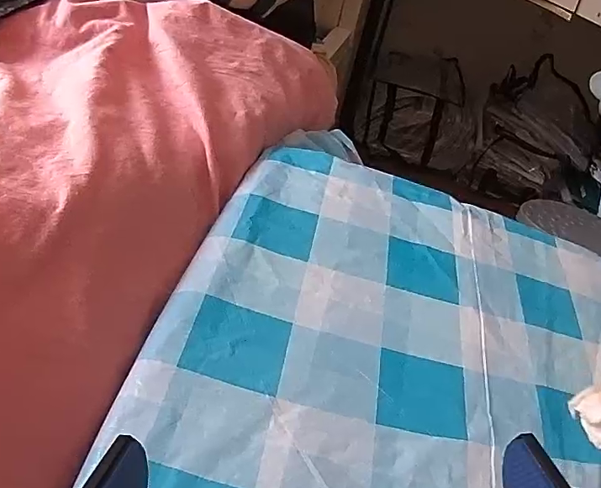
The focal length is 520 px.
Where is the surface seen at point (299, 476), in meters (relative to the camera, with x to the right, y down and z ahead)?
(-0.001, 0.111, 0.230)

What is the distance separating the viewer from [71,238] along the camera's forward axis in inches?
10.85

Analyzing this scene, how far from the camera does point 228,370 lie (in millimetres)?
270

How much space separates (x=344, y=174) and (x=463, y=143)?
1005 mm

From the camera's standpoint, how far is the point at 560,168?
1332 mm

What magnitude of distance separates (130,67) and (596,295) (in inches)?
17.77

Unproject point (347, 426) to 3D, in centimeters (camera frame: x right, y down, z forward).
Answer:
(2.4, 9.5, 25.8)

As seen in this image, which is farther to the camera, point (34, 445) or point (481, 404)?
point (481, 404)

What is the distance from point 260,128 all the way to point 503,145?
1.06 meters

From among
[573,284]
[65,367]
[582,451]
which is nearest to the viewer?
[65,367]

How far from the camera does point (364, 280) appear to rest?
350 millimetres

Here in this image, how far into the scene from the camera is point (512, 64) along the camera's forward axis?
4.696 feet

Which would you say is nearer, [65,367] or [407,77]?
[65,367]

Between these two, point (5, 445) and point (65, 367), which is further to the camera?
point (65, 367)

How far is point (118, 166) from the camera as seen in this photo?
325 millimetres

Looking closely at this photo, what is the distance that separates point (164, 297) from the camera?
1.024 feet

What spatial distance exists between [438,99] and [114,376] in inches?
48.24

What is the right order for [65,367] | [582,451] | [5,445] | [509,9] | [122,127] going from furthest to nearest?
1. [509,9]
2. [122,127]
3. [582,451]
4. [65,367]
5. [5,445]

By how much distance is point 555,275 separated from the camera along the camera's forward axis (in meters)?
0.41

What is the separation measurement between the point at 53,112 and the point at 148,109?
0.252ft

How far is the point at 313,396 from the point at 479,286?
171 millimetres

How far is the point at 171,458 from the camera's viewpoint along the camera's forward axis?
222 millimetres

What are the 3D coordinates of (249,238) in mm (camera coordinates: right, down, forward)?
(-35, -4, 355)
